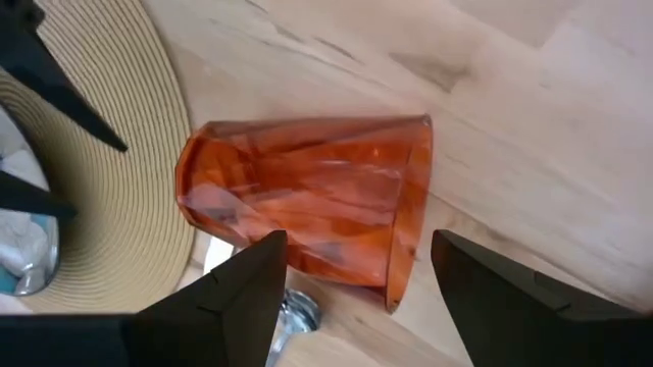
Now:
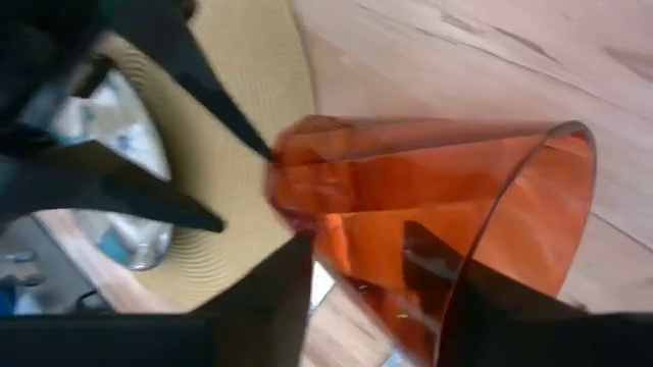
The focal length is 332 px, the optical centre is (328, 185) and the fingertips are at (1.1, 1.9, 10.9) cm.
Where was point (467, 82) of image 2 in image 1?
[304, 82]
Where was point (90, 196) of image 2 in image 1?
out of view
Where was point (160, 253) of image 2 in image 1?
[49, 271]
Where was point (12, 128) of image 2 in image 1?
out of view
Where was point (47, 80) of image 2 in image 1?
out of view
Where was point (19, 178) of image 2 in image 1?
out of view
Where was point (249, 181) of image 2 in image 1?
[130, 186]
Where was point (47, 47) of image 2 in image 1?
out of view
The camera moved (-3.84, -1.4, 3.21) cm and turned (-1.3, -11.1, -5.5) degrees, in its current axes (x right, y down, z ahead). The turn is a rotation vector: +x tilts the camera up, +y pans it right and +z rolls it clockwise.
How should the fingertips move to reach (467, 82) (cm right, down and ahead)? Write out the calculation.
Match in image 1: (304, 82)
Lens distortion: small
With the camera's turn undone = (304, 82) rotated by (1.3, 11.1, 5.5) degrees = (379, 74)
Parallax in x = 379 - 467 = -88 px
Pixels from centre = 379 - 328 = 51 px
Depth = (focal length * move right - pixels from centre * move ahead) / parallax = (332 * (-3.84) - 51 * 3.21) / (-88) = (-1274.88 - 163.71) / (-88) = -1438.59 / (-88) = 16.3 cm
Right of the camera = (x - centre x) * depth / focal length = (467 - 328) * 16.3 / 332 = 6.8 cm
Down from the camera = (y - centre y) * depth / focal length = (82 - 185) * 16.3 / 332 = -5.1 cm
From the fingertips = (right, down, depth) - fingertips = (6.8, -5.1, 16.3) - (1.1, 1.9, 10.9) = (5.7, -7.0, 5.4) cm
Would the fingertips close on that exact spot? no
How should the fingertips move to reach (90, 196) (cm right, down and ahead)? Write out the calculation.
Match in image 1: out of view, so can't triangulate
Depth by eye ≈ 12.4 cm
Right of the camera = (x - centre x) * depth / focal length = (90 - 328) * 12.4 / 332 = -8.9 cm
Down from the camera = (y - centre y) * depth / focal length = (196 - 185) * 12.4 / 332 = 0.4 cm
From the fingertips = (right, down, depth) - fingertips = (-8.9, 0.4, 12.4) - (1.1, 1.9, 10.9) = (-10.0, -1.5, 1.5) cm
Would the fingertips close on that exact spot? no
